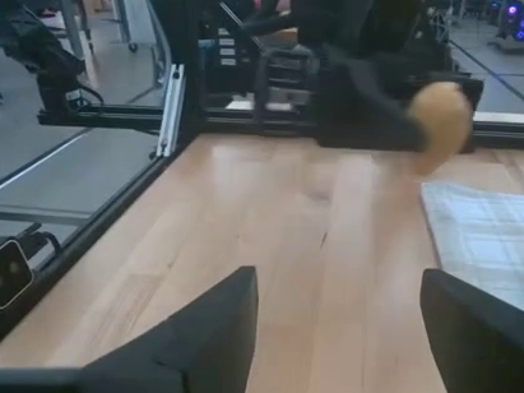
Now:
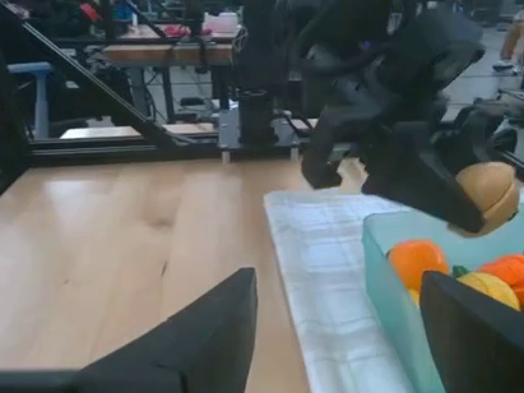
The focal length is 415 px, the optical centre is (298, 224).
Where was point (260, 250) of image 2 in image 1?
[417, 236]
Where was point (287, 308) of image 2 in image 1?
hidden
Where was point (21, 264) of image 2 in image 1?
[200, 215]
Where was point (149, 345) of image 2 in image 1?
on the gripper
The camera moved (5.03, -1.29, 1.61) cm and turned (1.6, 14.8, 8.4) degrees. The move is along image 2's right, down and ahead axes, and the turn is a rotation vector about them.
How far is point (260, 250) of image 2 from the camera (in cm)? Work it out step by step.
Same point in image 1: (417, 236)
Lens distortion: small
With the camera's turn undone = (417, 236) rotated by (-1.6, -14.8, -8.4) degrees = (308, 238)
Disparity in x = 308 − 260 = 48 px
Pixels from centre = 308 − 298 = 10 px
Depth = (focal length × move right − pixels from centre × move ahead) / disparity = (415 × 5.03 − 10 × 1.61) / 48 = (2087.45 − 16.1) / 48 = 2071.35 / 48 = 43.2 cm
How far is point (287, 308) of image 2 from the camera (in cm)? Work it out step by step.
Same point in image 1: hidden, so can't triangulate
Depth ≈ 36.0 cm
